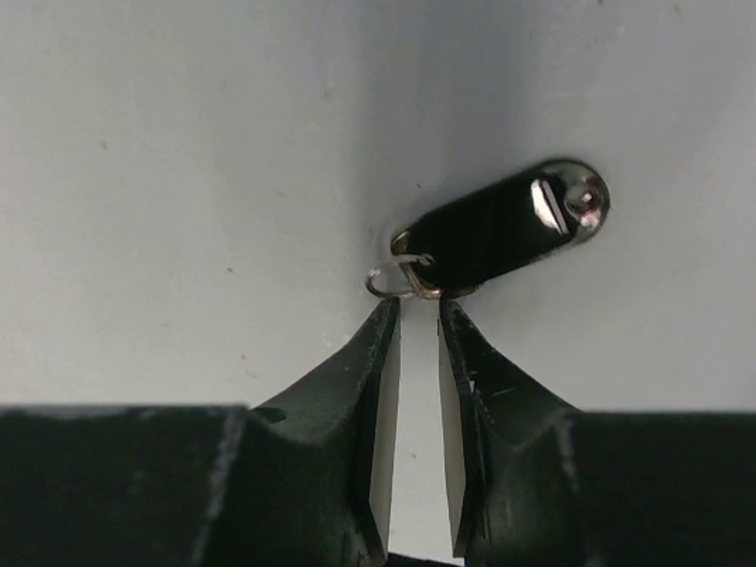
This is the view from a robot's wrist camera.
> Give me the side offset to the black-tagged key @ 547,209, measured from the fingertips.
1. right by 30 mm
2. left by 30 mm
1
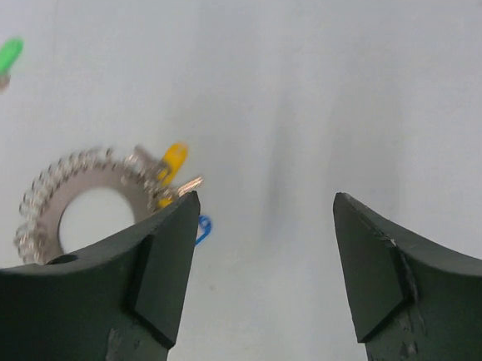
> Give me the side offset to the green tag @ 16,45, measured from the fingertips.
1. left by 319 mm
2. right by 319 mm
1
